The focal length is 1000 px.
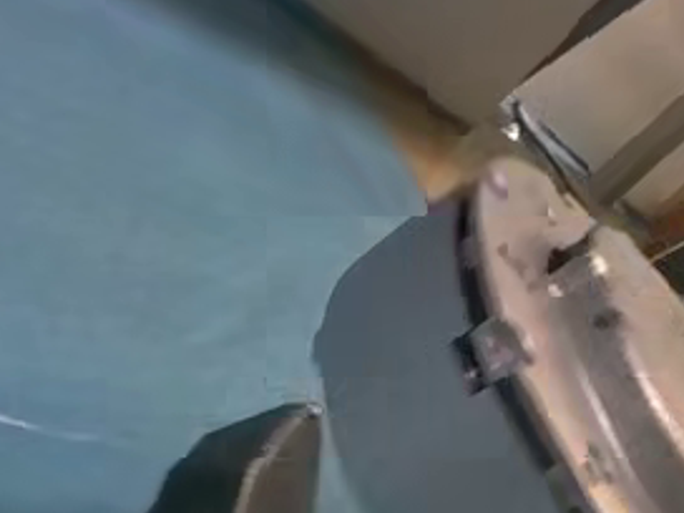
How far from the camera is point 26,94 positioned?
34.1 centimetres

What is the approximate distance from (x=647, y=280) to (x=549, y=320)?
0.132ft

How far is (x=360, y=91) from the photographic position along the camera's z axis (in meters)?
0.668

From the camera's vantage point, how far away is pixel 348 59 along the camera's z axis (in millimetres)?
707

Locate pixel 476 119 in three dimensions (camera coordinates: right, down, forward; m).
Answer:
(0.114, -0.114, 0.835)

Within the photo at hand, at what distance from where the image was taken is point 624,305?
14.5cm

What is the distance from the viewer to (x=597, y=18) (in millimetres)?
914

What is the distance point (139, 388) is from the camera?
10.33 inches

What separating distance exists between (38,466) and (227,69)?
12.82 inches

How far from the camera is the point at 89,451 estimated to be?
23.2cm

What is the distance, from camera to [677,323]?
168 millimetres

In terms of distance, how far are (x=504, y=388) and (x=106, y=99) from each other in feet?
0.945

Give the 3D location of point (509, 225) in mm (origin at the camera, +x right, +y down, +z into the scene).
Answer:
(25, -5, 147)

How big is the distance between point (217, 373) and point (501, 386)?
17.9cm

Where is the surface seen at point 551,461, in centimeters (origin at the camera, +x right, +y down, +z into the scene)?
(2.6, 2.6, 12.1)

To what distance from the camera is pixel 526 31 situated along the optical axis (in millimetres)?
788
